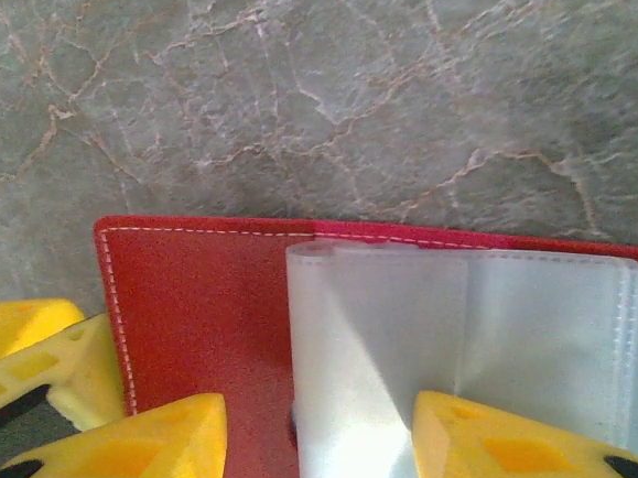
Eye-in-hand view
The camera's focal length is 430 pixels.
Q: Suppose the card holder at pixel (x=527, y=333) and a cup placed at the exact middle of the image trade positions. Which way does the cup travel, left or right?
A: right
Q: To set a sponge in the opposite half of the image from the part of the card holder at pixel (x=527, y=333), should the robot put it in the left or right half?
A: left
